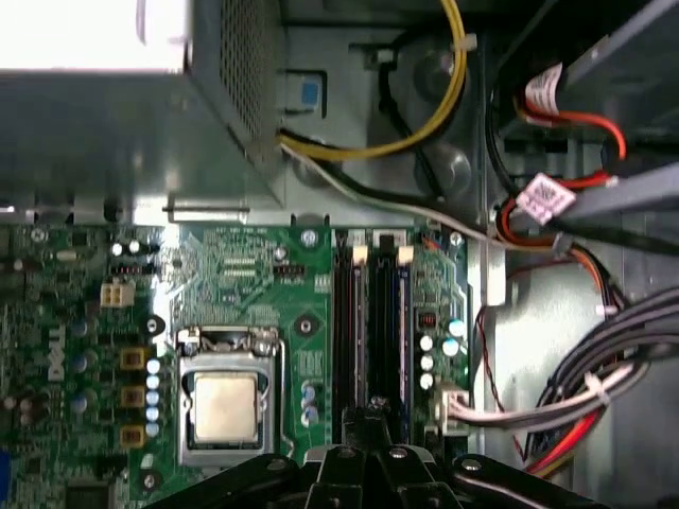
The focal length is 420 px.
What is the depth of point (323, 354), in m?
0.209
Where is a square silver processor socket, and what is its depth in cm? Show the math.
Location: (225, 397)
Opposite edges: (225, 372), (225, 442)
Span in pixels = 442 - 372 = 70 px
Actual span ~ 3.4 cm
Depth = focal length * actual span / span in pixels = 420 * 3.4 / 70 = 20.4 cm
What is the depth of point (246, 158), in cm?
12.4
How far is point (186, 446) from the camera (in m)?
0.199
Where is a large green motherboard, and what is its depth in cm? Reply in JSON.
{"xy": [171, 354], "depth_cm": 20.6}
